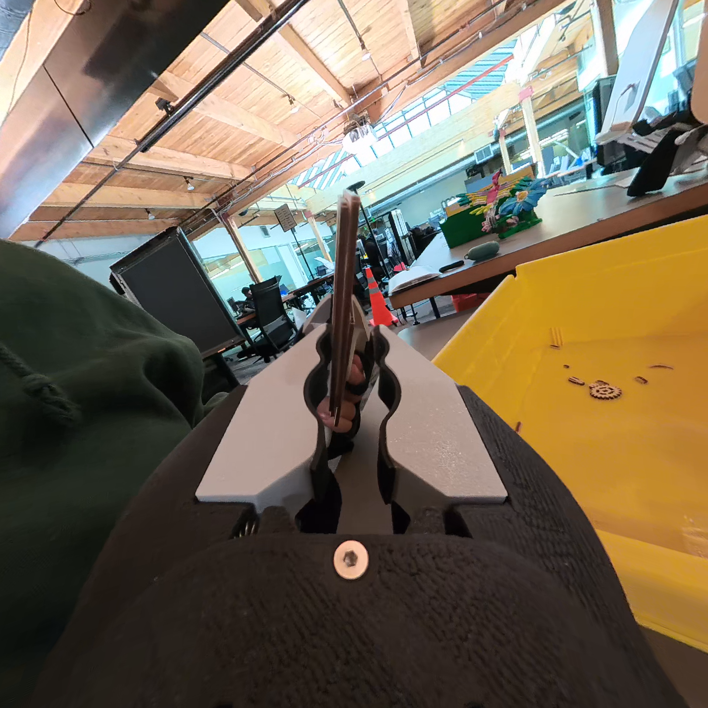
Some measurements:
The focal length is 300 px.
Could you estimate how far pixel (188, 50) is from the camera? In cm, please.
Looks like 311.3cm.
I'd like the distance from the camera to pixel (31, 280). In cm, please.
21.7cm or so.
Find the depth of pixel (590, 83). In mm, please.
Close to 4549mm.
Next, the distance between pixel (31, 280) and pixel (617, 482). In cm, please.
About 42.0cm.
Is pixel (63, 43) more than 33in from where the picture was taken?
Yep.
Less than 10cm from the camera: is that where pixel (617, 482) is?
Nope.
